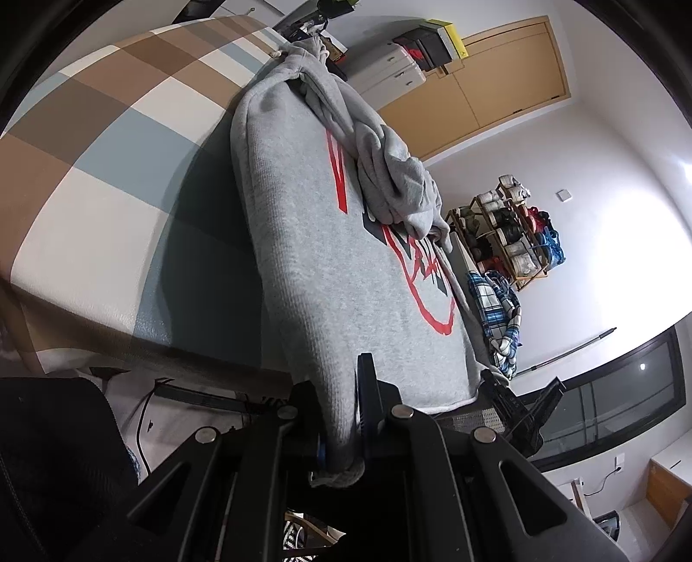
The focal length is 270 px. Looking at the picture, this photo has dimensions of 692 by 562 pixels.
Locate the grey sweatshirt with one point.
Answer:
(328, 276)

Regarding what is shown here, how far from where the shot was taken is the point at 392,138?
282mm

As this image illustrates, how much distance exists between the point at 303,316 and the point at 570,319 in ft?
5.540

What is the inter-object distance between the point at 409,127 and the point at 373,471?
2.362m

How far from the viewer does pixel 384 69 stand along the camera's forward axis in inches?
40.33

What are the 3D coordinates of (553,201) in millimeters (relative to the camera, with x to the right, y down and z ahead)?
(1453, -678, 1402)

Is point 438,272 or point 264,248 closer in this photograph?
point 264,248

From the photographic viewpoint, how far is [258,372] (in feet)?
0.402

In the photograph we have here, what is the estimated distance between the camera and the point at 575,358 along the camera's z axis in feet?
3.462

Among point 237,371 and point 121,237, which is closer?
point 121,237

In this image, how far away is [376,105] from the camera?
1234 mm

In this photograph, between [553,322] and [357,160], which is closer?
[357,160]

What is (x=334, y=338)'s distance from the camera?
0.317 ft

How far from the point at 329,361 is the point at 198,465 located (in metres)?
0.056

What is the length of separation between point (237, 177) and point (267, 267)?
72mm

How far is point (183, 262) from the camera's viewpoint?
10.6cm

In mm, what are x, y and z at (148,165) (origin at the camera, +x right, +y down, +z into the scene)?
(-104, -69, 99)

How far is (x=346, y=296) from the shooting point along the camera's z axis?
0.164 meters
